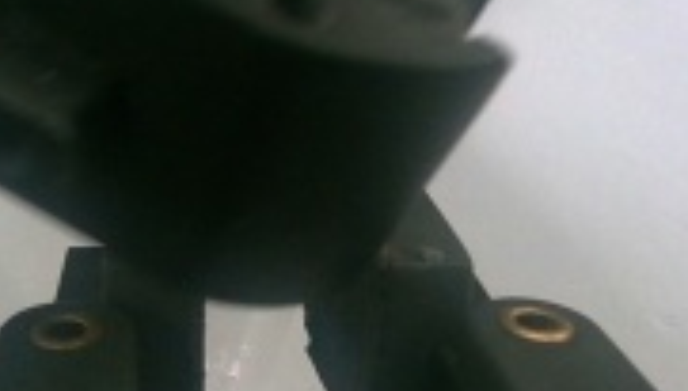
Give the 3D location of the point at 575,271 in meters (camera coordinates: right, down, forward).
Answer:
(0.063, 0.021, 0.246)

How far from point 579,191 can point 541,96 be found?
0.040 metres

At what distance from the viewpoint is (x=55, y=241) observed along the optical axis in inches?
9.44

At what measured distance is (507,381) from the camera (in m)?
0.085

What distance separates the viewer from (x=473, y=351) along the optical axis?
0.091 meters

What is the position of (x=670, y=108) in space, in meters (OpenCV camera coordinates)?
(0.102, -0.028, 0.288)

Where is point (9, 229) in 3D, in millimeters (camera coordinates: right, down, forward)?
(-103, 10, 242)

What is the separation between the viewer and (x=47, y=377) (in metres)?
0.077

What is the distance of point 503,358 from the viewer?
88 mm

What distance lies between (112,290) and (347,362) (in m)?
0.030

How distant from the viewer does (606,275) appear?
246mm

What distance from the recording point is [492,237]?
0.825 ft

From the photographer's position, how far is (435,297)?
9.7cm

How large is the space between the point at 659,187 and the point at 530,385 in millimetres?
199

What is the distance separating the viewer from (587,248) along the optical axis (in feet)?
0.824
